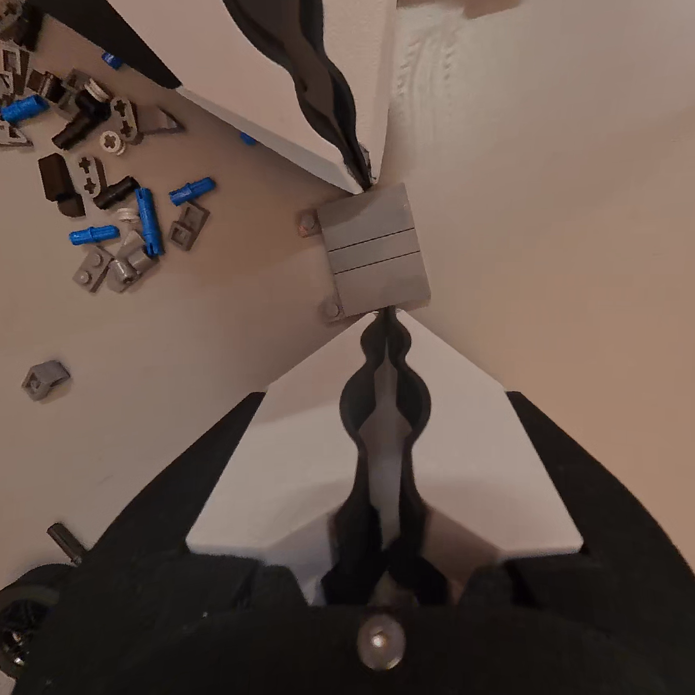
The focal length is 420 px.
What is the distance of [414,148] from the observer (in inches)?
5.81

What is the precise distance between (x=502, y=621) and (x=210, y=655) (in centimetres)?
3.5

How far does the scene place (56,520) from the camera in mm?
182

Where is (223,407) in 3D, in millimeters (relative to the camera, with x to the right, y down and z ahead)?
(-46, 24, 167)

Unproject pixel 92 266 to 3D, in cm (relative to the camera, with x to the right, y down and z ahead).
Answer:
(-9.3, -2.9, 16.6)

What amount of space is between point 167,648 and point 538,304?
0.14m

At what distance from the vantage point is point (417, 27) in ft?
0.47

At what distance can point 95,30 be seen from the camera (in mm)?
89

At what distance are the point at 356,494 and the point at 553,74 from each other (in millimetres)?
153

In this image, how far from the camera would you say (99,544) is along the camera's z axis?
6.7 centimetres

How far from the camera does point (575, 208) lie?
141mm

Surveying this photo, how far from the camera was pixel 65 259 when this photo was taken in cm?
17.1

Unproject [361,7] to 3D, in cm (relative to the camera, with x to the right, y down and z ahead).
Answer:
(0.4, -7.8, 9.8)

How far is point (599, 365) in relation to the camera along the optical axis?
0.14 metres

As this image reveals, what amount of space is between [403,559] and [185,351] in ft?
0.38

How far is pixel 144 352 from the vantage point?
0.557 feet
